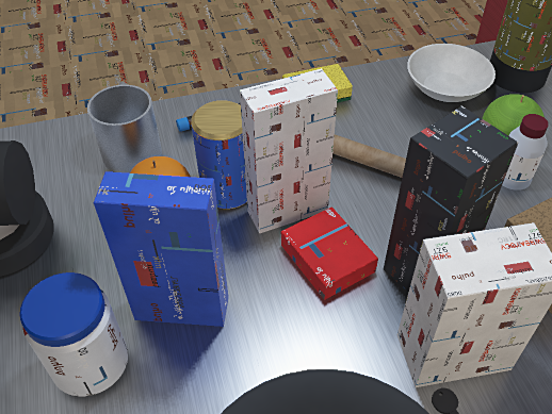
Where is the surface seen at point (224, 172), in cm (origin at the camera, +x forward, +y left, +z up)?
(71.5, 5.9, 3.9)

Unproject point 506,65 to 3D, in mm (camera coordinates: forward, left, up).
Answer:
(893, -334, 205)

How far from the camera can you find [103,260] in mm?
718

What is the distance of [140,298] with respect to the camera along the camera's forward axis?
0.630 m

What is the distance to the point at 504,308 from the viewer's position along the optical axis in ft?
1.693

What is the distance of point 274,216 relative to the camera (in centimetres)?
72.8

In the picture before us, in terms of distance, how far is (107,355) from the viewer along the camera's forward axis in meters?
0.577

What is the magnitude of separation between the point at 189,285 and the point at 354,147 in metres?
0.312

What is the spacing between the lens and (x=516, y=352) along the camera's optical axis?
58.9 centimetres

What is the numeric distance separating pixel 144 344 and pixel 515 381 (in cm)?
37.9

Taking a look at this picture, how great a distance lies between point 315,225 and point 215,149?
5.61 inches

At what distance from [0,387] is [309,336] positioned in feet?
1.017

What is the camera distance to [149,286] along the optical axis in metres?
0.612

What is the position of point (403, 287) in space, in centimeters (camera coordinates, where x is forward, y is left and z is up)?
(68.8, -14.2, -9.0)

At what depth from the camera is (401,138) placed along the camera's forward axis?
0.849 meters

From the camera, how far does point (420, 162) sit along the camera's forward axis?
0.557 metres
